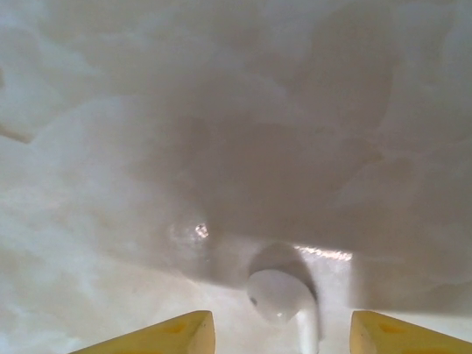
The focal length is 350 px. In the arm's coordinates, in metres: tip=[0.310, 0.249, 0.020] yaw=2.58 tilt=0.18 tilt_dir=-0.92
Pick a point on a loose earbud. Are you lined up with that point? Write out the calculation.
Loose earbud: pixel (285, 300)
Going straight down, the gripper lands at: (288, 302)
Offset right in the picture ≈ -0.001 m
Offset up in the picture ≈ 0.001 m
Picture right, in the arm's axes = (cos(yaw), sin(yaw)) = (cos(2.58), sin(2.58)) = (-0.846, 0.533)
Picture up, in the arm's axes = (-sin(yaw), cos(yaw)) = (-0.533, -0.846)
Move = offset right * picture right + offset up * picture up = -0.001 * (-0.846, 0.533) + 0.001 * (-0.533, -0.846) = (0.000, -0.001) m
Goal = tip + move = (0.310, 0.249) + (0.000, -0.001) = (0.310, 0.248) m
Length of the move = sqrt(0.000^2 + (-0.001)^2) = 0.001 m
Lined up (within 0.02 m)? 0.001 < 0.02, so yes
